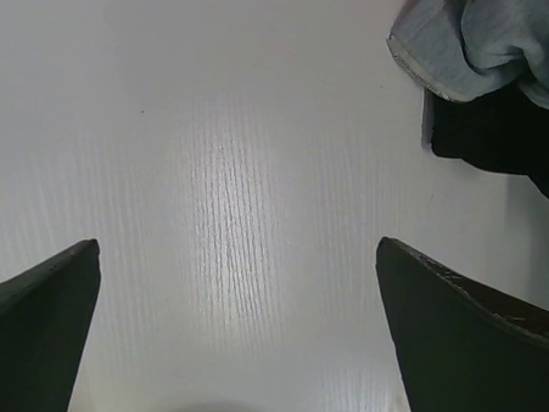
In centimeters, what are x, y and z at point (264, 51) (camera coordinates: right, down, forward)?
(-0.7, -10.6, 32.3)

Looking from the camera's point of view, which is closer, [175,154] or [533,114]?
[175,154]

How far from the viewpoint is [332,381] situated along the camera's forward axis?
412mm

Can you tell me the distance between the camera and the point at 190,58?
0.987 feet

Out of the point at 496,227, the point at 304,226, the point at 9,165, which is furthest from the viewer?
the point at 496,227

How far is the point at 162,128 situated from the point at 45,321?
21.1 cm

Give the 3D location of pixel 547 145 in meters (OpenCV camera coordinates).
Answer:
(0.236, -0.053, 0.425)

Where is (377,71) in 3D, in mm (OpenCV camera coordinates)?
(79, -104, 368)

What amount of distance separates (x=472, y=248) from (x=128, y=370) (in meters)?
0.323

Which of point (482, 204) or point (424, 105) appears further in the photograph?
point (482, 204)

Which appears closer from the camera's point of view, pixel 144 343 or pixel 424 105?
pixel 144 343

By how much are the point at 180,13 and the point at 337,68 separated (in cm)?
12.3

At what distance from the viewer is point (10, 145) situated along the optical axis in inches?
10.38

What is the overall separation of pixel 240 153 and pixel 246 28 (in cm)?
8.4

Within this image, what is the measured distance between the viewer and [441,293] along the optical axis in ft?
0.343

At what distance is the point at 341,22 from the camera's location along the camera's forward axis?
1.131ft

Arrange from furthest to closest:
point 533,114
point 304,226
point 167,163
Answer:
point 533,114
point 304,226
point 167,163

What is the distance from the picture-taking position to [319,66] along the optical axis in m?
0.344

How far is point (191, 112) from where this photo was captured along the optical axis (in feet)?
1.012

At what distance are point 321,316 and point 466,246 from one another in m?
0.160

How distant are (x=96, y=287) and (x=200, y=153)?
0.601ft

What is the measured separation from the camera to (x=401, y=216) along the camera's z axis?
1.339 feet

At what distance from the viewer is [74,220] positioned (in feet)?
0.947
